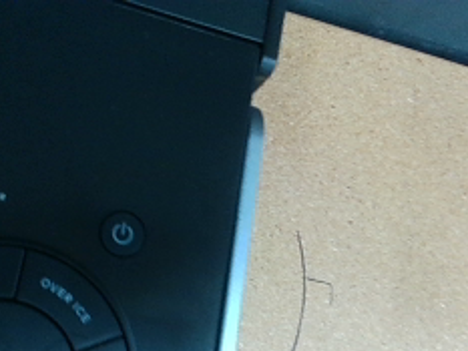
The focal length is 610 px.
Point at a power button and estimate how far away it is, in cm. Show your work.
Position in the image: (123, 229)
Edge pixels: (101, 234), (143, 234)
Size in pixels = 143 - 101 = 42 px
True size ≈ 1.1 cm
Depth = focal length * true size / size in pixels = 610 * 1.1 / 42 = 16.0 cm
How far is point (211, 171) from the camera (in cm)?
17.2
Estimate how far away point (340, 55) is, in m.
0.548
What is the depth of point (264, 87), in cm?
52.5
